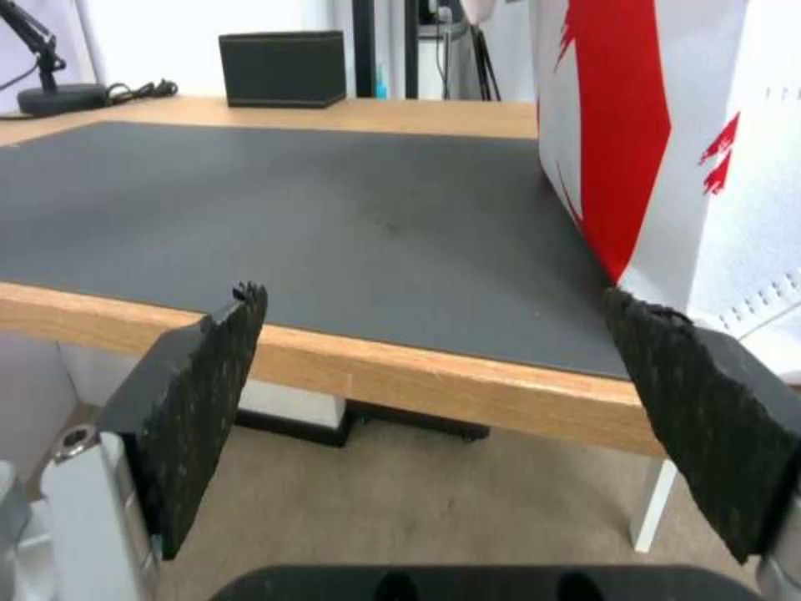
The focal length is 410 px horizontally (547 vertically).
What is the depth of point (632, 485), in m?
1.108
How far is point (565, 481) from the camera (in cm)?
111.8
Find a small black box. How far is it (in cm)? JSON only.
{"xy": [274, 69], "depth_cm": 73.8}
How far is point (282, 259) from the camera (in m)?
0.308
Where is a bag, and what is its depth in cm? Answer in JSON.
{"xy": [668, 98], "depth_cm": 17.6}
